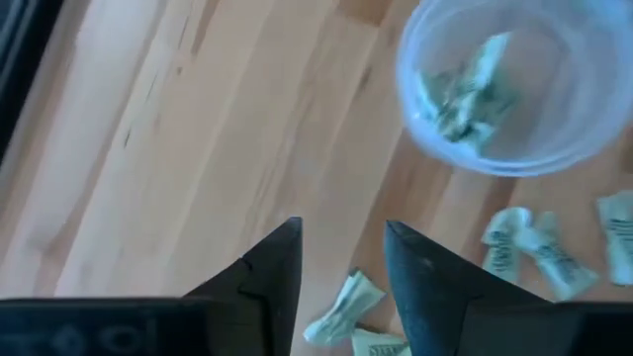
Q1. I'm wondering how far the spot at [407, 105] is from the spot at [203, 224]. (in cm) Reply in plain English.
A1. Around 18.9cm, point to point.

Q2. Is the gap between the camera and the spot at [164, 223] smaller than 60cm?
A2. Yes

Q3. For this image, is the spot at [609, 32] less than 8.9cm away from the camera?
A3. No

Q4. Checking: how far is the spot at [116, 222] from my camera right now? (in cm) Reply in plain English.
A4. Approximately 27.5cm.

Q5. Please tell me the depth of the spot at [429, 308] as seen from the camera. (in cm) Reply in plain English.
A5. Approximately 7.4cm.

